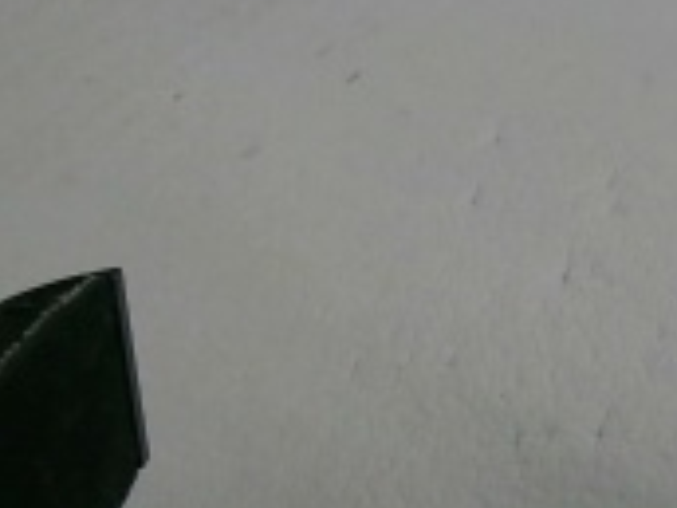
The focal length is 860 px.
**For my depth test, please say which of the surface at [238, 210] and the surface at [230, 84] is the farther object. Tell me briefly.**
Looks like the surface at [230, 84].

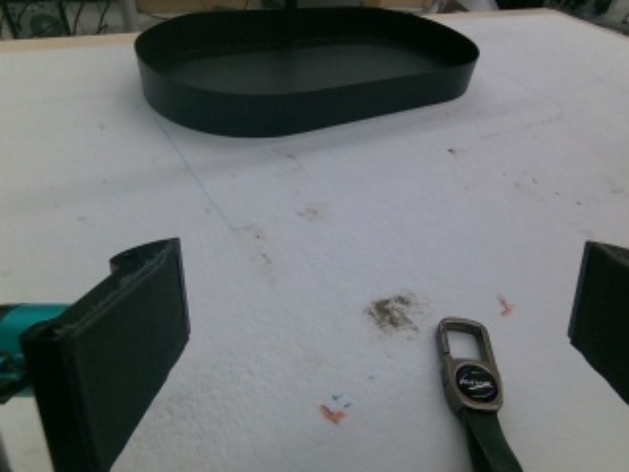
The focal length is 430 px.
**For my depth test, please say which of the surface at [582, 299] and the surface at [374, 421] is the farther object. Tell me briefly.**
Looks like the surface at [374, 421].

